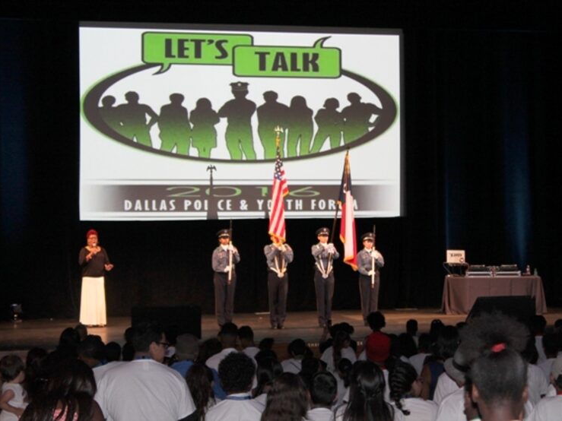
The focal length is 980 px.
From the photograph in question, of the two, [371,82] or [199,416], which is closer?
[199,416]

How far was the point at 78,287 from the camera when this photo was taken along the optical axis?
15.4m

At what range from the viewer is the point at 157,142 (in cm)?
1506

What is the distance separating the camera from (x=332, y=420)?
424 centimetres

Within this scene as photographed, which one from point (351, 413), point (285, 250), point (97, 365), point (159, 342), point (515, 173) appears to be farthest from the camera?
point (515, 173)

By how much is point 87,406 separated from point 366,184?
12.5 meters

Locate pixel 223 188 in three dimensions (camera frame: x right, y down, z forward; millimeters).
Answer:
(-886, -337, 15184)

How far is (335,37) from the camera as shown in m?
15.6

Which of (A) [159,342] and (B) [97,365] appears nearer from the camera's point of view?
(A) [159,342]

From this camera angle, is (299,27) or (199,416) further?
(299,27)

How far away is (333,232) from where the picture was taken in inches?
560

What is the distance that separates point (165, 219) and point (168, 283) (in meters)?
1.13

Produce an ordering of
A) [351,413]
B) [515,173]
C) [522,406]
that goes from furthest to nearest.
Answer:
[515,173] > [351,413] > [522,406]

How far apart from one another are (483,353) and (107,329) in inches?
444

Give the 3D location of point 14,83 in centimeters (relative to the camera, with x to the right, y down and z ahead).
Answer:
(-415, -197, 1519)

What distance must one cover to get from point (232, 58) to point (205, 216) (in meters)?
2.52

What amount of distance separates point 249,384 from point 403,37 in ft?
39.7

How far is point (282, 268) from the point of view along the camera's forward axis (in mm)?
14047

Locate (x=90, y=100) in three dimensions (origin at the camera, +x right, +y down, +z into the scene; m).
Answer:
(-2.92, -1.68, 14.93)

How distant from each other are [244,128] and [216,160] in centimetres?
69

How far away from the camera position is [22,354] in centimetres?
1098

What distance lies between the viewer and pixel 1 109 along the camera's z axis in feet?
49.6

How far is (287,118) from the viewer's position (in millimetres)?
15508
